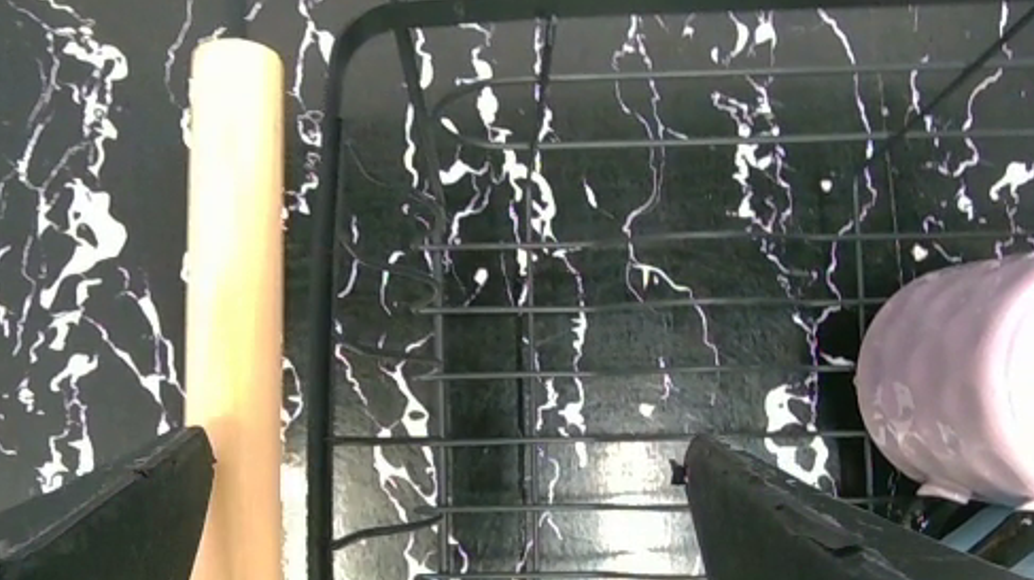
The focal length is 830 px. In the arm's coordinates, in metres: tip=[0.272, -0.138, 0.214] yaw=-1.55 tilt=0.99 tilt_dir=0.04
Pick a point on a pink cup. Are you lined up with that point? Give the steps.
Pink cup: pixel (998, 364)
Going straight down, the gripper lands at: (468, 445)
Error right in the picture ≈ 0.157 m
Error up in the picture ≈ 0.026 m
Picture right, in the arm's axes = (cos(yaw), sin(yaw)) = (cos(-1.55), sin(-1.55)) = (0.021, -1.000)
Picture up, in the arm's axes = (-sin(yaw), cos(yaw)) = (1.000, 0.021)
Move = error right · picture right + error up · picture up = 0.157 · (0.021, -1.000) + 0.026 · (1.000, 0.021) = (0.029, -0.156) m
Target = tip + move = (0.272, -0.138) + (0.029, -0.156) = (0.301, -0.294) m
Distance to move = √(0.029² + (-0.156)²) = 0.159 m
Lined up (within 0.02 m)? 0.159 ≥ 0.02, so no
